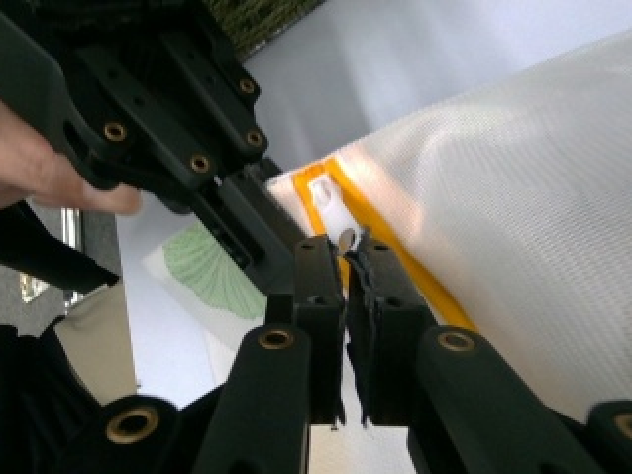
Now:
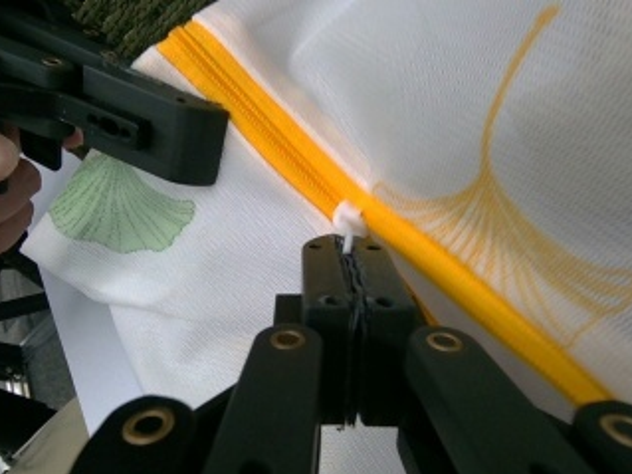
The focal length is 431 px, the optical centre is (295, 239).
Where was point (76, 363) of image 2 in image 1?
[137, 298]
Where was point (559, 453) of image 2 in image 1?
on the gripper
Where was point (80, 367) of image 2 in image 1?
[140, 303]
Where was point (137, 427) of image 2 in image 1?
on the gripper
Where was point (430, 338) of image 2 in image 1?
on the gripper
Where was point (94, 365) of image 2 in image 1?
[152, 308]
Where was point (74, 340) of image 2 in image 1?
[138, 274]
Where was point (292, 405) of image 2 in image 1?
on the gripper
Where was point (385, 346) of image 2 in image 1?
on the gripper
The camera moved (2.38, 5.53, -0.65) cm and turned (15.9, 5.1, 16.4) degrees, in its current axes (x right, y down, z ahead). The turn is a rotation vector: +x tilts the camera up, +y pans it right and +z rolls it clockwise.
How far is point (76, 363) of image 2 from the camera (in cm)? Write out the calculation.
Same point in image 1: (137, 298)
Lens distortion: small
With the camera's turn undone = (137, 298) rotated by (-15.9, -5.1, -16.4) degrees = (119, 488)
Parallax in y = 488 - 363 = 125 px
Pixels from centre = 488 - 239 = 249 px
Depth = (focal length * move down - pixels from centre * move ahead) / parallax = (431 * 5.53 - 249 * (-0.65)) / 125 = (2383.43 - (-161.85)) / 125 = 2545.28 / 125 = 20.4 cm
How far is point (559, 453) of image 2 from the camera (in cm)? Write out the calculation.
Same point in image 1: it moves with the camera, so can't triangulate
Estimated depth: about 4.5 cm
